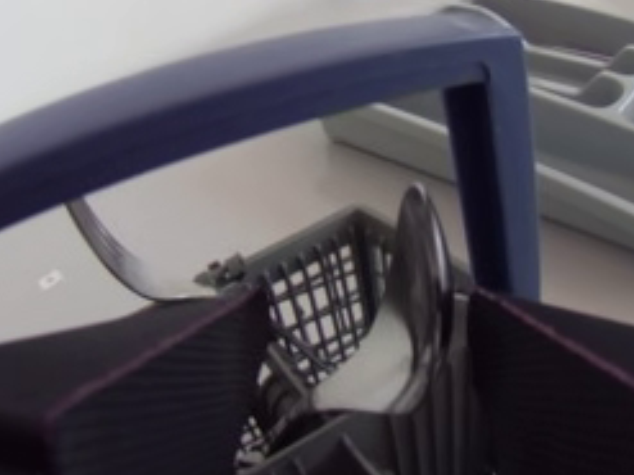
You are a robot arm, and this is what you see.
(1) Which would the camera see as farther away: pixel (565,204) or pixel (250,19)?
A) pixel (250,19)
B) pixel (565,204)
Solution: A) pixel (250,19)
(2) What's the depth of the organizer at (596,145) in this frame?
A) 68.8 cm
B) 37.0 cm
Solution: B) 37.0 cm
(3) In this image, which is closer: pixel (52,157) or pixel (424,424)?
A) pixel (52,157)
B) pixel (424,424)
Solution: A) pixel (52,157)
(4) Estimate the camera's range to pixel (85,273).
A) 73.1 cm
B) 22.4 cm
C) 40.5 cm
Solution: C) 40.5 cm
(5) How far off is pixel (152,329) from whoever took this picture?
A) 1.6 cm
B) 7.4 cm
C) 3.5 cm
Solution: B) 7.4 cm
